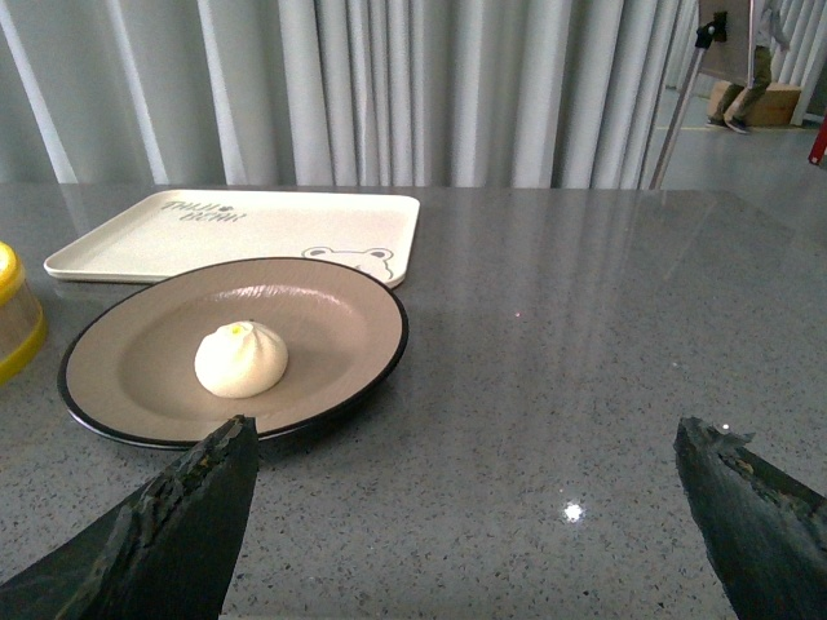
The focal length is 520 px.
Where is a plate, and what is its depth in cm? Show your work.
Pixel: (142, 375)
Endpoints: (58, 371), (407, 333)
Apparent size = √((407 − 58)² + (371 − 333)²) = 351 px
Actual size ≈ 21.6 cm
Distance = focal length × actual size ÷ apparent size = 520 × 21.6 ÷ 351 = 32.0 cm
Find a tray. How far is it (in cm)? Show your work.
Pixel: (257, 226)
Endpoints: (86, 234), (413, 240)
Apparent size = √((413 − 86)² + (240 − 234)²) = 327 px
Actual size ≈ 37.4 cm
Distance = focal length × actual size ÷ apparent size = 520 × 37.4 ÷ 327 = 59.5 cm
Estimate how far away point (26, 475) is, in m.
0.297
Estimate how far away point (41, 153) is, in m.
0.804
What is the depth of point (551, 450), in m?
0.316
